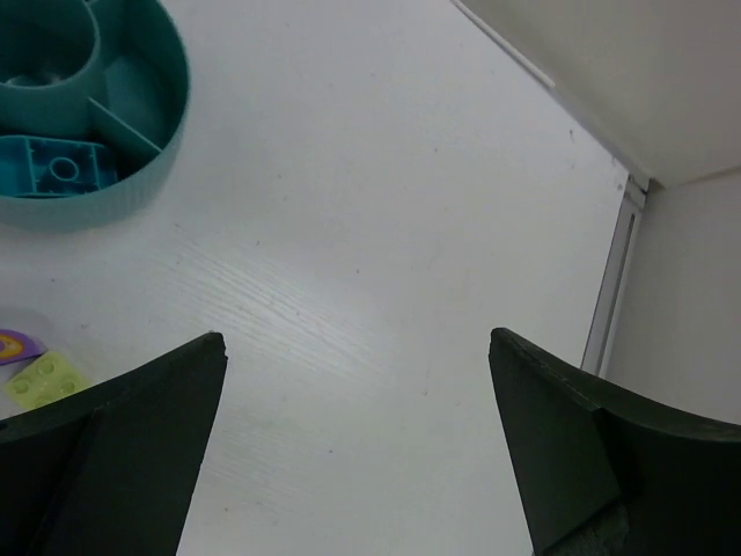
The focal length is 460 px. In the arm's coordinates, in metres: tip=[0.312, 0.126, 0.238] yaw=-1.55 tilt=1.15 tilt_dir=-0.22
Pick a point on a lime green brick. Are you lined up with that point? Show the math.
Lime green brick: at (50, 379)
Spot straight below the gripper: (232, 363)
Error right in the image ≈ -0.107 m
Error up in the image ≈ -0.011 m
Image right, in the arm's axes = (cos(yaw), sin(yaw)) = (cos(-1.55), sin(-1.55)) = (0.021, -1.000)
Image up, in the arm's axes = (-sin(yaw), cos(yaw)) = (1.000, 0.021)
Move = error right * image right + error up * image up = -0.107 * (0.021, -1.000) + (-0.011) * (1.000, 0.021) = (-0.013, 0.107) m
New position = tip + move = (0.312, 0.126) + (-0.013, 0.107) = (0.299, 0.233) m
Distance to move = sqrt((-0.013)^2 + 0.107^2) = 0.108 m
Lined up (within 0.02 m)? 0.108 >= 0.02, so no
